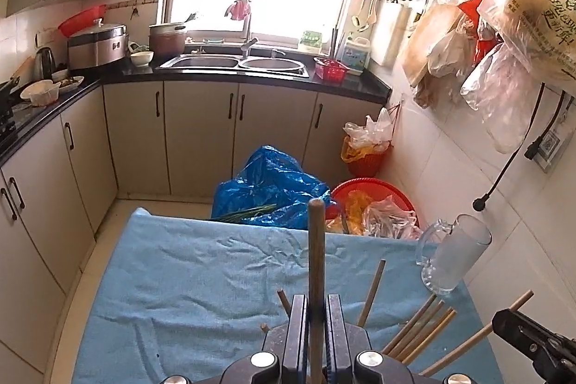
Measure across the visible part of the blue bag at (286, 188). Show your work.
Actual size ≈ 29.8 cm
Opposite edges: (225, 181), (330, 194)
Apparent size = √((330 − 225)² + (194 − 181)²) = 106 px
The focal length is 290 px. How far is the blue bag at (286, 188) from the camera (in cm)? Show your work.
Depth = focal length × actual size ÷ apparent size = 290 × 29.8 ÷ 106 = 81.5 cm
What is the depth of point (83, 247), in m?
1.047
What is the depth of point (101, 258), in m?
1.130
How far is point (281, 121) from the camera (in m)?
1.279
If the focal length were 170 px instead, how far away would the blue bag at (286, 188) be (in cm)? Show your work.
Depth = focal length × actual size ÷ apparent size = 170 × 29.8 ÷ 106 = 47.8 cm
